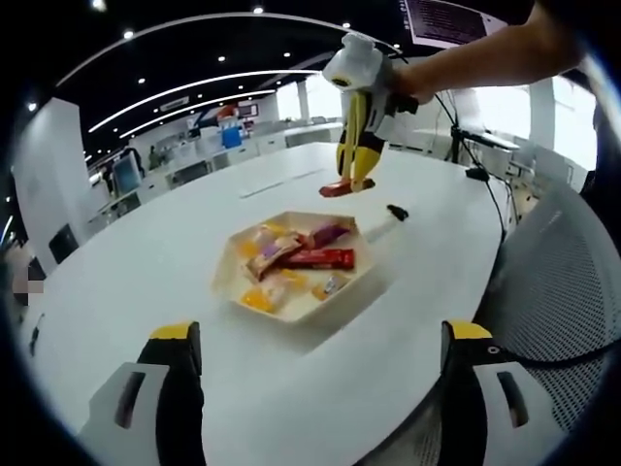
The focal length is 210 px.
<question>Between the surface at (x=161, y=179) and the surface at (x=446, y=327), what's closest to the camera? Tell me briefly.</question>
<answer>The surface at (x=446, y=327) is closer to the camera.</answer>
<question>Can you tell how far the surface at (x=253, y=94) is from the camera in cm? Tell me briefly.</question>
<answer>About 550.7cm from the camera.</answer>
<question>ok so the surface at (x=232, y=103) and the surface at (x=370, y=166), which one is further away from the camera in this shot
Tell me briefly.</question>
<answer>I think the surface at (x=232, y=103).</answer>
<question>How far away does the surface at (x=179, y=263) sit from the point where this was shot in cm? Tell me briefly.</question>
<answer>32.1cm or so.</answer>
